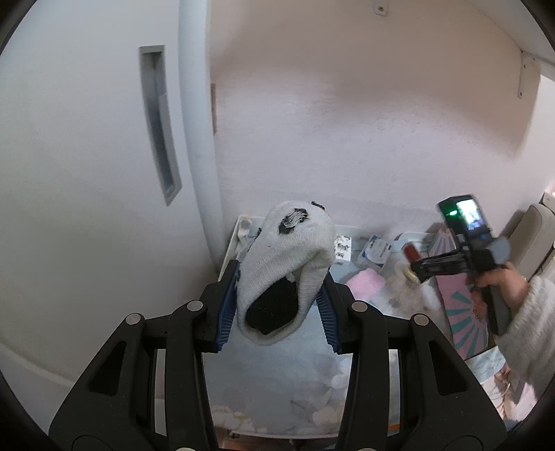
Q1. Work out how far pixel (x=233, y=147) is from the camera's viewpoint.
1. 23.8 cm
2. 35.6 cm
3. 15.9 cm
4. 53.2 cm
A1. 2

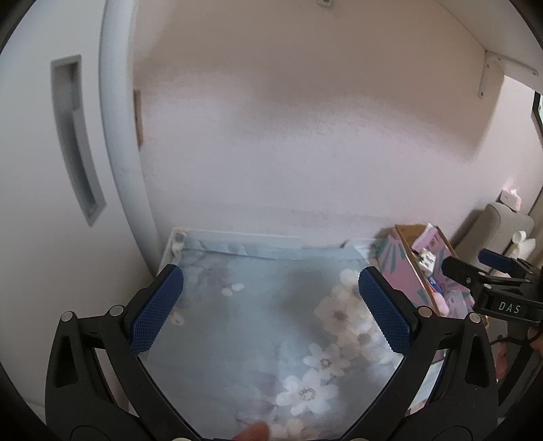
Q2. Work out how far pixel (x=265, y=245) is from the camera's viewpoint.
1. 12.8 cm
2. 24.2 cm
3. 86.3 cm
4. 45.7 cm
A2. 4

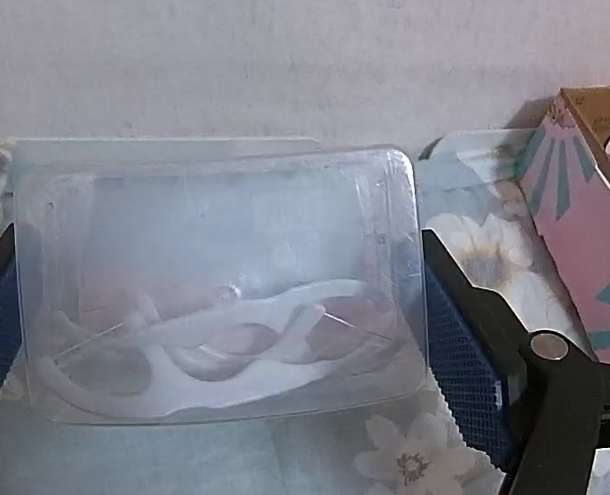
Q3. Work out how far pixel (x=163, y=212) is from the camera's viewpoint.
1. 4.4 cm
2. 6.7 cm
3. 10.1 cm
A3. 3

